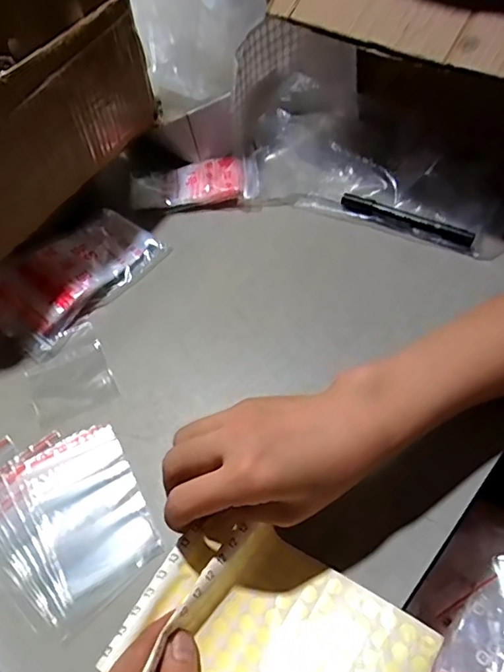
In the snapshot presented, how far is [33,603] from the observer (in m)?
0.344

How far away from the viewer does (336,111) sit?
62.4cm

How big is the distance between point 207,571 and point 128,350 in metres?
0.219

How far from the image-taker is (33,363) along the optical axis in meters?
0.455

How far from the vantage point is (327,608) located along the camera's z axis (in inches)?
12.46

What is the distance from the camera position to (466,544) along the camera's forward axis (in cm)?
45.0

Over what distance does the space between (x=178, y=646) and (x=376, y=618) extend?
0.119 metres

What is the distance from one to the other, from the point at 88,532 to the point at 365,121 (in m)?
0.517

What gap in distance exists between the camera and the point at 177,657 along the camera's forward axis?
0.911ft

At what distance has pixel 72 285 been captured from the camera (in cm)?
47.6

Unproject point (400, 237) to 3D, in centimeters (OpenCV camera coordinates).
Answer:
(15.0, -9.9, 51.3)

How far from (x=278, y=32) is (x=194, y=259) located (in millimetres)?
269

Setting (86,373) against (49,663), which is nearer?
(49,663)

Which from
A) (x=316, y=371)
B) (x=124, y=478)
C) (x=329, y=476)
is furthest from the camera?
(x=316, y=371)

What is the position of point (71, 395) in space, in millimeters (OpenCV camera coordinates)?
(-155, 51, 436)

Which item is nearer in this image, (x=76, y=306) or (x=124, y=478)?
(x=124, y=478)

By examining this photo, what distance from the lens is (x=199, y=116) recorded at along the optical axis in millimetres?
536

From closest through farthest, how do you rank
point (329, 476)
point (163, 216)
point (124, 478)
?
point (329, 476) < point (124, 478) < point (163, 216)

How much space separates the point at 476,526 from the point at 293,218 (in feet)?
1.114

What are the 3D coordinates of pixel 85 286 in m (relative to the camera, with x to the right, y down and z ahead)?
(-0.156, -0.046, 0.477)

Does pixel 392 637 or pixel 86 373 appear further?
pixel 86 373

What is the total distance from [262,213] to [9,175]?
0.247 m

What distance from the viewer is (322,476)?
0.963ft
